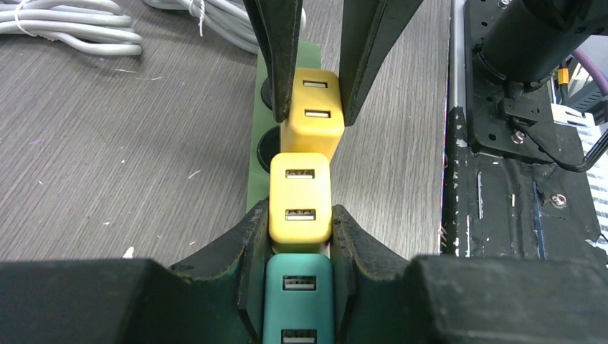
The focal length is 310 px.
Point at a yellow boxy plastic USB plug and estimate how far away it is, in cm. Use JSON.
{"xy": [301, 193], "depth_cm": 12.7}
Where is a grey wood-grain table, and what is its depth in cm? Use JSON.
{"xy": [107, 143], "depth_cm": 21.9}
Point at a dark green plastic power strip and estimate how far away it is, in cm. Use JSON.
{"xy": [257, 179], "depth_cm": 18.5}
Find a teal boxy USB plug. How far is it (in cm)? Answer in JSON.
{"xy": [297, 294], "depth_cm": 11.0}
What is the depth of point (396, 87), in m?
0.27
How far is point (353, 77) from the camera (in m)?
0.13
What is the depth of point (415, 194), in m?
0.22
